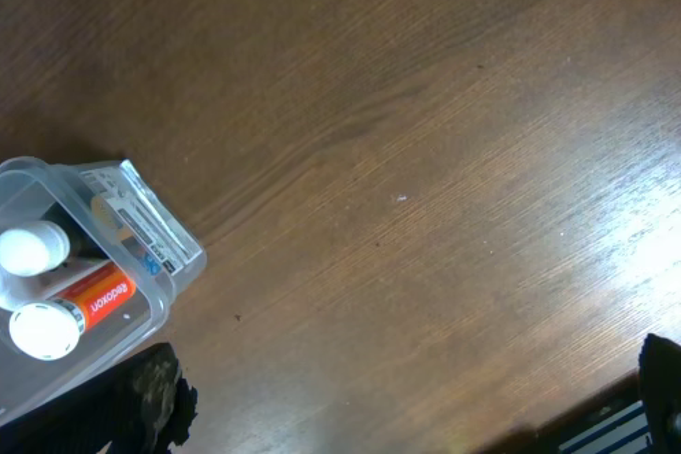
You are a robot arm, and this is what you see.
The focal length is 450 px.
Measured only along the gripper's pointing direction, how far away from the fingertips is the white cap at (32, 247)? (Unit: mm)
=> 147mm more.
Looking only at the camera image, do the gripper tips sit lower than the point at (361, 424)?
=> No.
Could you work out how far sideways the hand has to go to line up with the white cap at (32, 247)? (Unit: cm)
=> Roughly 20.8cm to the left for the white cap at (32, 247).
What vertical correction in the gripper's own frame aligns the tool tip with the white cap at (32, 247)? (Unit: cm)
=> The up/down move of the end effector in its own frame that lines it up with the white cap at (32, 247) is 5.6cm down.
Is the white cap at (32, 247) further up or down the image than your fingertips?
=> In the image, the white cap at (32, 247) appears further up.
